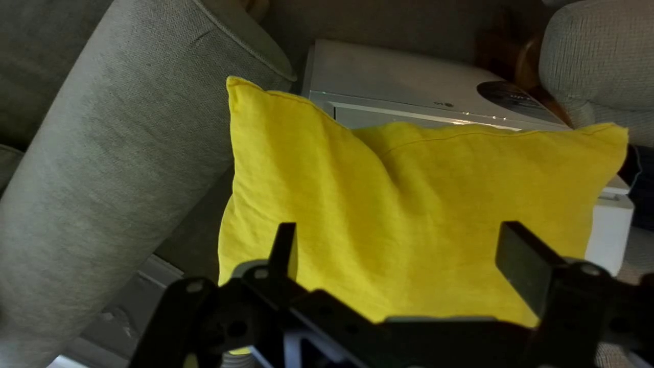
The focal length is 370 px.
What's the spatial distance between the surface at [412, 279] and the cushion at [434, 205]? ~66 millimetres
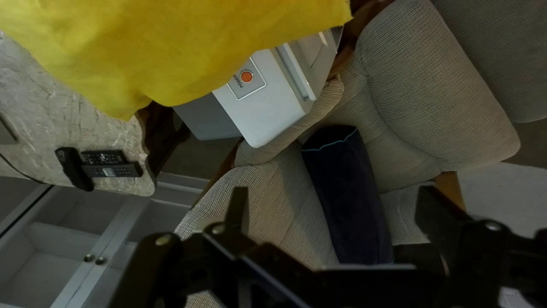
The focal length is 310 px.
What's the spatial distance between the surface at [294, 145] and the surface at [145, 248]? ~846 millimetres
